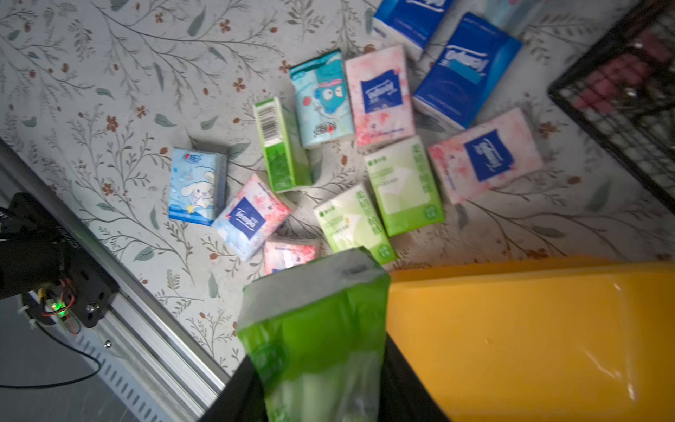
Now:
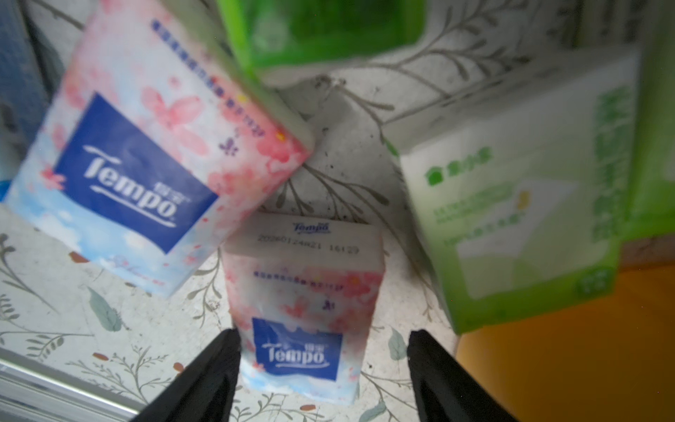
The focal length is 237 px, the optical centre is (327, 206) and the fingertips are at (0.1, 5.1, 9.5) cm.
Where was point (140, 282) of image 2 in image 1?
[239, 252]
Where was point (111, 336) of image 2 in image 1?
[210, 301]
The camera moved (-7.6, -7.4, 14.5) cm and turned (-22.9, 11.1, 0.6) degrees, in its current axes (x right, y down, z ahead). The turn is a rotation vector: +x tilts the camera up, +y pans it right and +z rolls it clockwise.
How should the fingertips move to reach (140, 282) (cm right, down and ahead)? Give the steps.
Same point in image 1: (239, 252)
Lens distortion: small
Corrected for the turn = (239, 252) rotated by (22.9, -11.1, -0.6) degrees = (181, 157)
Shift in y = 157 - 282 = -125 px
Pixels from centre = 157 - 206 = -49 px
Depth = (focal length · move down - pixels from centre · move ahead) / shift = (237 · (-7.4) - (-49) · 14.5) / (-125) = (-1753.8 - (-710.5)) / (-125) = -1043.3 / (-125) = 8.3 cm
Right of the camera ≈ -6.5 cm
Down from the camera ≈ 2.5 cm
Offset = (right, down, depth) - fingertips = (-6.5, 2.5, 8.3) - (0.1, 5.1, 9.5) = (-6.6, -2.6, -1.2) cm
Between the fingers? no
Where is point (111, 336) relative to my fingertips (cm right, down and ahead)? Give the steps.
Same point in image 1: (210, 301)
Lens distortion: small
Corrected for the turn = (210, 301) rotated by (22.9, -11.1, -0.6) degrees = (159, 208)
Shift in y = 208 - 336 = -128 px
Pixels from centre = 208 - 206 = 2 px
Depth = (focal length · move down - pixels from centre · move ahead) / shift = (237 · (-7.4) - 2 · 14.5) / (-128) = (-1753.8 - 29) / (-128) = -1782.8 / (-128) = 13.9 cm
Right of the camera ≈ -12.7 cm
Down from the camera ≈ 7.1 cm
Offset = (right, down, depth) - fingertips = (-12.7, 7.1, 13.9) - (0.1, 5.1, 9.5) = (-12.8, 2.0, 4.4) cm
Between the fingers? no
